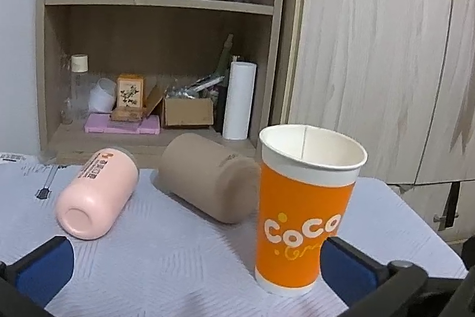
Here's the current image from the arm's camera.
Comparing how far the wardrobe at pixel (421, 38) and the table at pixel (167, 276) are from the camera, the nearer is the table.
The orange paper cup at pixel (305, 214) and the tan cup at pixel (211, 177) are 13.9 centimetres apart.
The estimated width of the orange paper cup at pixel (305, 214) is 7.0 centimetres.
